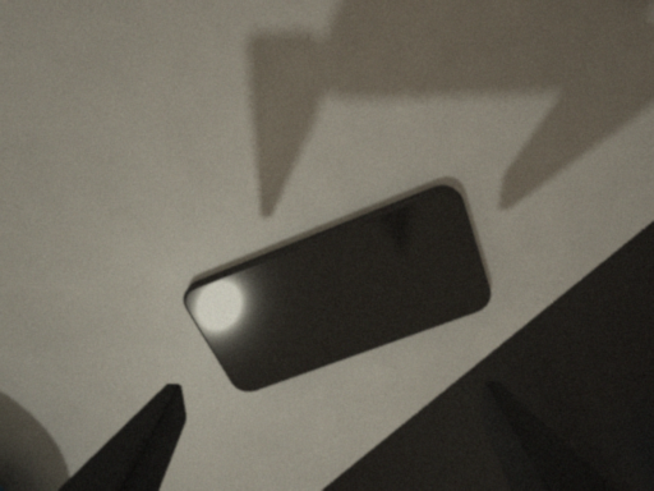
Where along the depth axis is the phone at <342, 290>, counting from the camera (cm)? Answer in a sentence. Answer: It's roughly 23.0 centimetres from the lens.
What's the depth of the spot at pixel <562, 207> in this frame (cm)? Tell me briefly. Answer: Looks like 22.4 centimetres.
depth from camera for the spot at pixel <357, 464>
Give it in cm. Answer in a sentence. Answer: I'd say 140.1 centimetres.
